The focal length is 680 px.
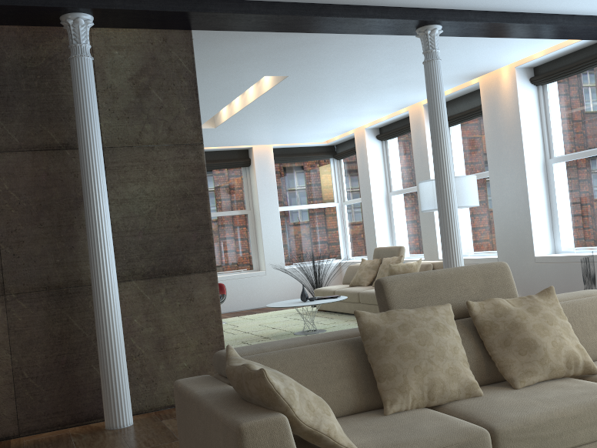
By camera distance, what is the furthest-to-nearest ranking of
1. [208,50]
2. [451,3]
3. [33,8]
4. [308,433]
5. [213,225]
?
[213,225], [208,50], [451,3], [33,8], [308,433]

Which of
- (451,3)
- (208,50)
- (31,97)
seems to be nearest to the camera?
(31,97)

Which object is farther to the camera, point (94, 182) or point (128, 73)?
point (128, 73)

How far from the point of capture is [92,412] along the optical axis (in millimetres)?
4944

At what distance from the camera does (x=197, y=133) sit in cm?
538

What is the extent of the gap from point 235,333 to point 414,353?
6348 mm

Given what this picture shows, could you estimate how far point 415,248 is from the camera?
37.3 ft

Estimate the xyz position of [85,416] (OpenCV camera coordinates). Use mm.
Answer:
(-1547, 1392, 4922)

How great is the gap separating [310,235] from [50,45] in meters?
8.83

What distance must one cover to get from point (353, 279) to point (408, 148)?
2.54 meters

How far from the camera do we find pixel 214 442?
8.18 feet

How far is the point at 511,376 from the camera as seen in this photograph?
3102 mm

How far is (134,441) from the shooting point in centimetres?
434

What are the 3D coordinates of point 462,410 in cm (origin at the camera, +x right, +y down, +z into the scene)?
(69, 78, 284)

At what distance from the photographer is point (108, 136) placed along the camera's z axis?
16.8ft

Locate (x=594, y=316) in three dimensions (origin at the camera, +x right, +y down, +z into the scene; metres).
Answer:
(1.57, 0.49, 3.60)

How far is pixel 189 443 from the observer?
114 inches

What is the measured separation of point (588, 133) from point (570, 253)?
4.67ft

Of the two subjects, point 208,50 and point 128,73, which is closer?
point 128,73

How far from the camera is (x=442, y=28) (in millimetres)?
6059

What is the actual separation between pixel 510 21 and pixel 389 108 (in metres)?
4.15

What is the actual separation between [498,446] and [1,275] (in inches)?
142

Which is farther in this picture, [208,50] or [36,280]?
[208,50]
